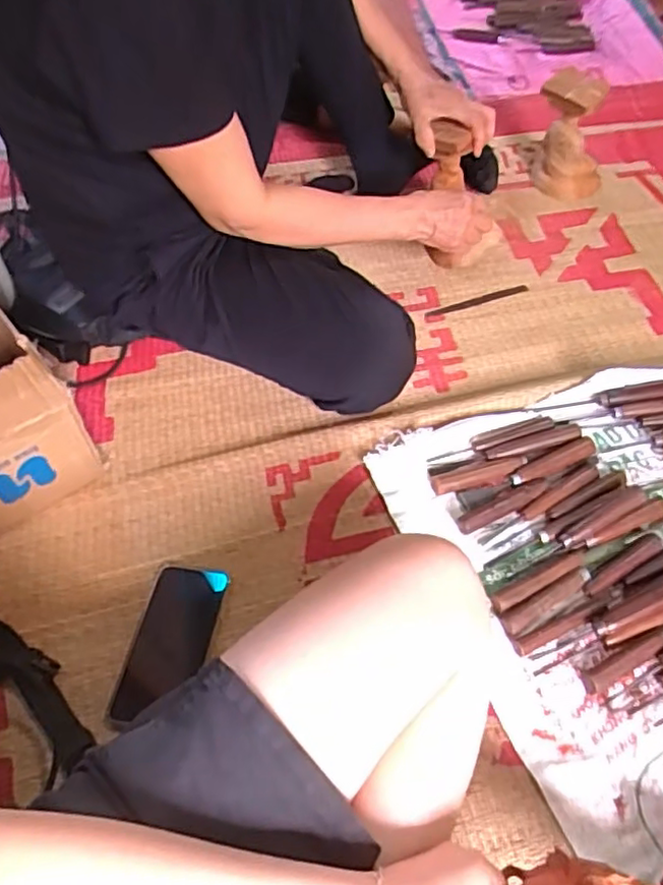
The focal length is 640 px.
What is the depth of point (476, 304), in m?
0.939
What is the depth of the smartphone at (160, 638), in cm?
63.7
